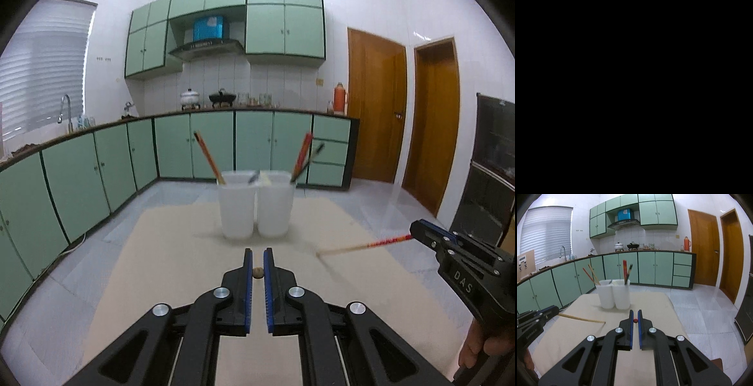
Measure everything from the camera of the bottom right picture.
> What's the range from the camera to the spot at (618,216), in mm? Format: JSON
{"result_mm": 1709}
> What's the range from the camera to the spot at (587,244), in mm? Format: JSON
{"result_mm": 2076}
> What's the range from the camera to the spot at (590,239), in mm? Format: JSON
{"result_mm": 2117}
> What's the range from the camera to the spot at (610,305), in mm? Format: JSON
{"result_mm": 414}
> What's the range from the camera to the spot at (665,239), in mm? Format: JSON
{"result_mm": 1884}
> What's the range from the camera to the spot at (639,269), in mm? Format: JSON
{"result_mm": 1910}
